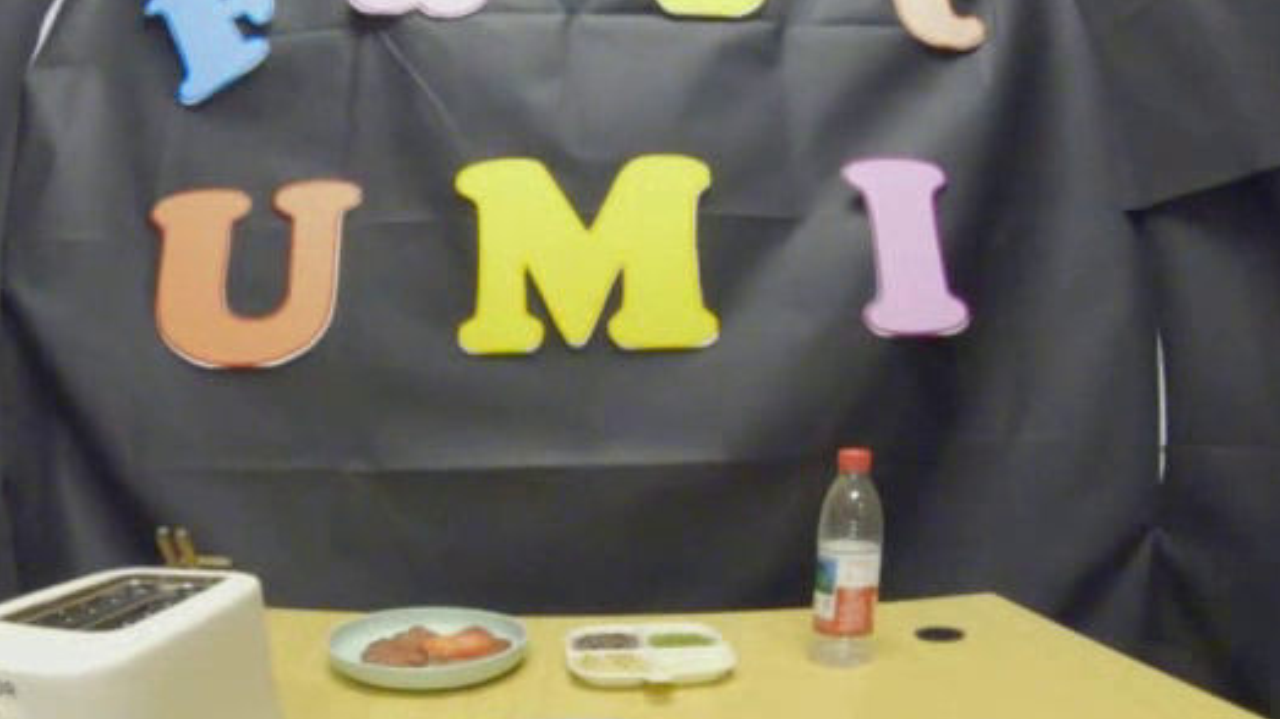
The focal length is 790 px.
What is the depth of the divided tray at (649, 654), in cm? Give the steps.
Physical span: about 16.2 cm
Edge pixels: (566, 655), (735, 655)
Span in pixels = 735 - 566 = 169 px
Distance = focal length * physical span / span in pixels = 790 * 16.2 / 169 = 75.7 cm
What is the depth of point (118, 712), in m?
0.272
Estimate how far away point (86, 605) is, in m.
0.363
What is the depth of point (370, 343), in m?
1.052
